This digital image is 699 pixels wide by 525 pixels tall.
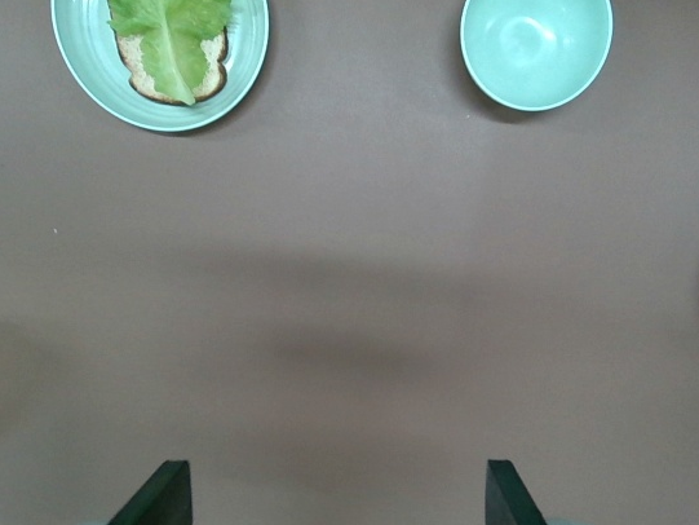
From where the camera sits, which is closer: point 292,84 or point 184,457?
point 292,84

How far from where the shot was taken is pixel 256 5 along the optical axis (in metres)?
0.478

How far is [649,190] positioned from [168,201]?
49.6 centimetres

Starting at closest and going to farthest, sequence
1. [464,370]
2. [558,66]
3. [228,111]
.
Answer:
[558,66], [228,111], [464,370]

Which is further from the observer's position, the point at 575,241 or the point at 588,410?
the point at 588,410

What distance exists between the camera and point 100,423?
0.574 meters

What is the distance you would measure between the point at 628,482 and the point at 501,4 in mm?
542

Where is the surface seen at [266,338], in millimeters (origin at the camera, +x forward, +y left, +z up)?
(548, 90, -83)

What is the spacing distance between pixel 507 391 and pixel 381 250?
0.700ft

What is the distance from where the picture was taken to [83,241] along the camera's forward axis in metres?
0.537

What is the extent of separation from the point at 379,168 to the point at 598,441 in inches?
15.71

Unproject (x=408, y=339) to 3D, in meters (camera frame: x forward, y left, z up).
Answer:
(0.542, -0.065, -0.084)

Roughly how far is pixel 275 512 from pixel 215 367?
0.194 meters

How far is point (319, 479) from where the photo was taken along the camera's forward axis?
577 mm

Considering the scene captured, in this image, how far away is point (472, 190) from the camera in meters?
0.511

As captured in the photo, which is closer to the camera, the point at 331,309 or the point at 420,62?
the point at 420,62

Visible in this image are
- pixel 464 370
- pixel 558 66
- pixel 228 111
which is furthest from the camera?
pixel 464 370

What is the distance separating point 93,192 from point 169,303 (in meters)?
0.137

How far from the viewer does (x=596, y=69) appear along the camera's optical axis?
0.438 m

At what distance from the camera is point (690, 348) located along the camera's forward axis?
0.533 metres

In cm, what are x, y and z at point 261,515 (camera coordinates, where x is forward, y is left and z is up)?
(58.8, 10.5, -30.2)

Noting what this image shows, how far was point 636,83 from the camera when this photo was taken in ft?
1.598

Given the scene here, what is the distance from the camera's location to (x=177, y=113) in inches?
19.55
